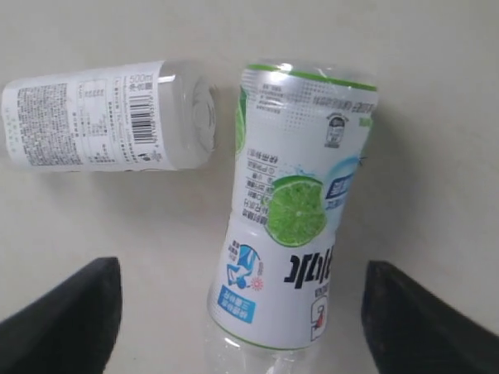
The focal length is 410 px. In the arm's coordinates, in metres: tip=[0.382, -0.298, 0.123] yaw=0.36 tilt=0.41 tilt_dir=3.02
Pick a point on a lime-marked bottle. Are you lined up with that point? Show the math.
Lime-marked bottle: at (298, 215)
Going straight down, the gripper lands at: (306, 219)
Offset right in the image ~ -0.003 m
Offset up in the image ~ 0.002 m
Image right, in the arm's axes = (cos(yaw), sin(yaw)) = (cos(0.36), sin(0.36)) = (0.936, 0.352)
Image up, in the arm's axes = (-sin(yaw), cos(yaw)) = (-0.352, 0.936)
Move = offset right * image right + offset up * image up = -0.003 * (0.936, 0.352) + 0.002 * (-0.352, 0.936) = (-0.004, 0.001) m
New position = tip + move = (0.382, -0.298) + (-0.004, 0.001) = (0.378, -0.297) m
Length of the move = sqrt((-0.004)**2 + 0.001**2) = 0.004 m
Lined up (within 0.02 m)? 0.004 < 0.02, so yes
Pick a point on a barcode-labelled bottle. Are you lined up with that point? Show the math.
Barcode-labelled bottle: at (104, 116)
Going straight down, the gripper lands at: (306, 219)
Offset right in the image ~ -0.111 m
Offset up in the image ~ 0.047 m
Image right, in the arm's axes = (cos(yaw), sin(yaw)) = (cos(0.36), sin(0.36)) = (0.936, 0.352)
Image up, in the arm's axes = (-sin(yaw), cos(yaw)) = (-0.352, 0.936)
Move = offset right * image right + offset up * image up = -0.111 * (0.936, 0.352) + 0.047 * (-0.352, 0.936) = (-0.120, 0.005) m
New position = tip + move = (0.382, -0.298) + (-0.120, 0.005) = (0.262, -0.293) m
Length of the move = sqrt((-0.120)**2 + 0.005**2) = 0.120 m
Lined up (within 0.02 m)? 0.120 >= 0.02, so no
